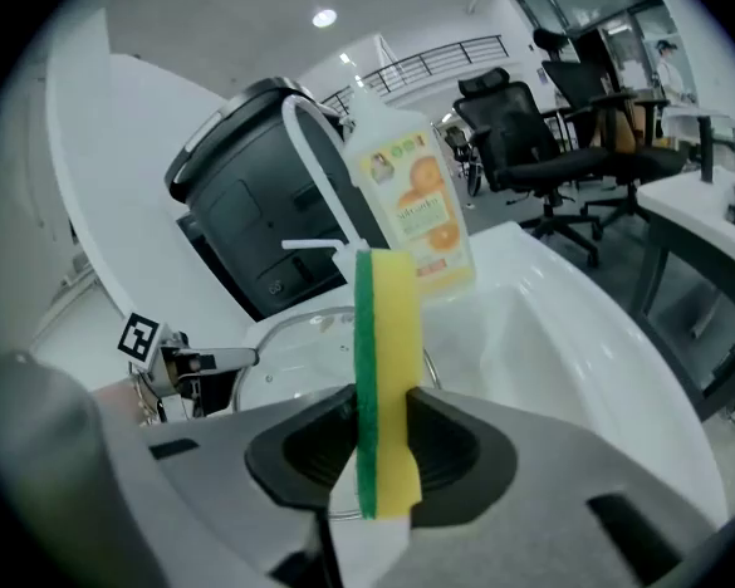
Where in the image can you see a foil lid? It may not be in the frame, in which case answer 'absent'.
absent

Depth-wise, which is further back, the lid at (310, 348) or point (456, 150)? It may not be in the frame, in which case answer 'absent'.
point (456, 150)

The sponge is how far from the camera? A rough figure will do. It may not be in the frame, in which case answer 'absent'.
~4in

